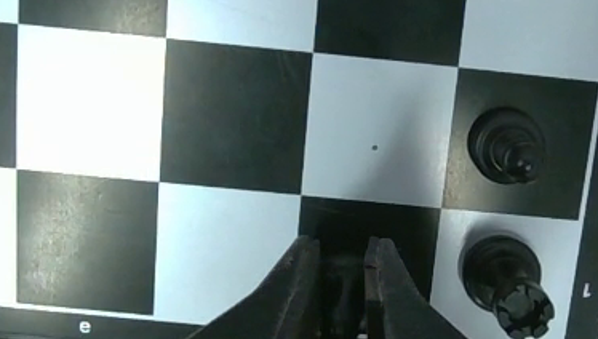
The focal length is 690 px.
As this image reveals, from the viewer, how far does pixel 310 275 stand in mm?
120

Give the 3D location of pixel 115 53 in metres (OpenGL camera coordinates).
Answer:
(-0.039, 0.025, -0.153)

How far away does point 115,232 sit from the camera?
0.526 feet

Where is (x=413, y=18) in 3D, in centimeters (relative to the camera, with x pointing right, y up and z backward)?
(2.5, 3.2, -14.6)

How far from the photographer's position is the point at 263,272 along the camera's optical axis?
15.9 cm

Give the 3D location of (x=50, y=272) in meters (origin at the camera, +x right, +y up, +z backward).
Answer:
(-0.056, -0.023, -0.163)

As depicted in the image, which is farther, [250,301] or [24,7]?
[24,7]

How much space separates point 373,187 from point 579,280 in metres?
0.053

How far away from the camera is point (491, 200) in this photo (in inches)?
5.97

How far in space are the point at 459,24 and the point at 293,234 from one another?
0.059 meters

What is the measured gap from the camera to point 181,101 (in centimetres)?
15.3

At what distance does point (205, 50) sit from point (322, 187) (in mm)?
39

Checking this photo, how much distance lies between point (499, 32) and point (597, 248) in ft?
0.179

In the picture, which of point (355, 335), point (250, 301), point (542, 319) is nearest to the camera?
point (250, 301)

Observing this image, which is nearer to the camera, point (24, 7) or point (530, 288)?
point (530, 288)

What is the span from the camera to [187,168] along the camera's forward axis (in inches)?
6.15

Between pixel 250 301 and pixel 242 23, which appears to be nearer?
pixel 250 301

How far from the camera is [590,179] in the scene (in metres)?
0.149

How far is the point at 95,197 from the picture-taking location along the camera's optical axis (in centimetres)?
15.9

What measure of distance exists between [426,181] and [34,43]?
90 mm

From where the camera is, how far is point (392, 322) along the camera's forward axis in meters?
0.095

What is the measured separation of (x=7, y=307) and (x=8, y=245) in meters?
0.015

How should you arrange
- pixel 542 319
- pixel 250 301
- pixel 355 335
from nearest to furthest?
pixel 250 301 < pixel 542 319 < pixel 355 335
